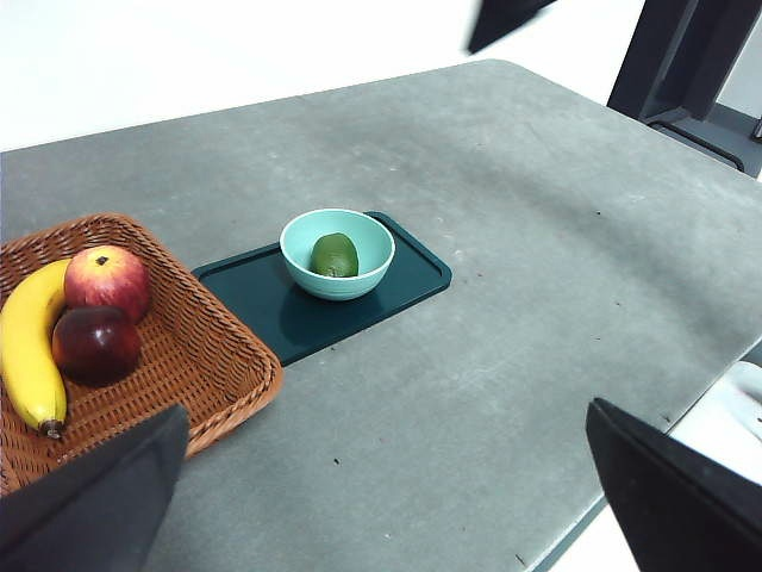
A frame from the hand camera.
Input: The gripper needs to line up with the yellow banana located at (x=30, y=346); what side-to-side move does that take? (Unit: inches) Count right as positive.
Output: -11.2
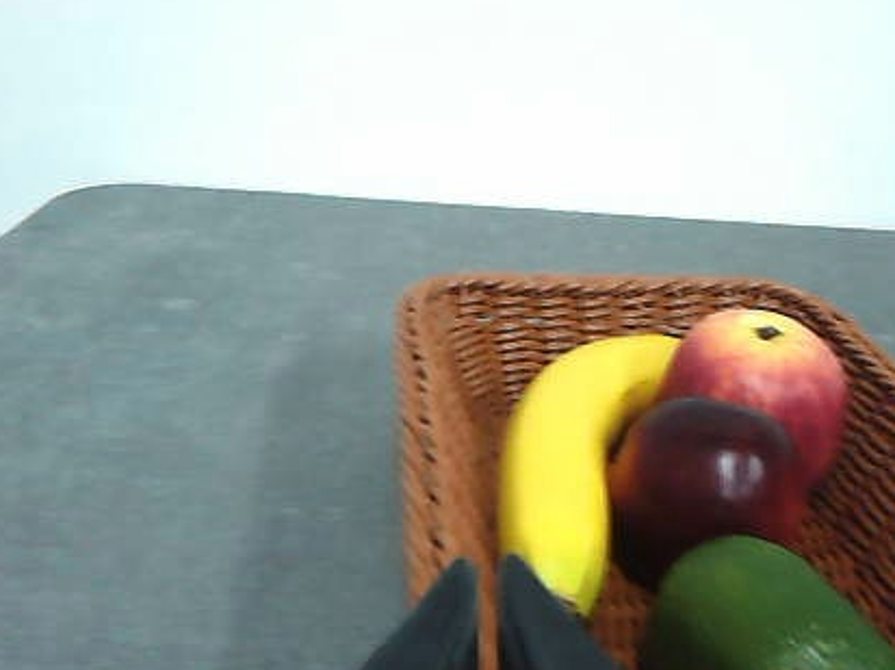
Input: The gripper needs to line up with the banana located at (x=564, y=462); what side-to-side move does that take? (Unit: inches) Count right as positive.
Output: +1.0
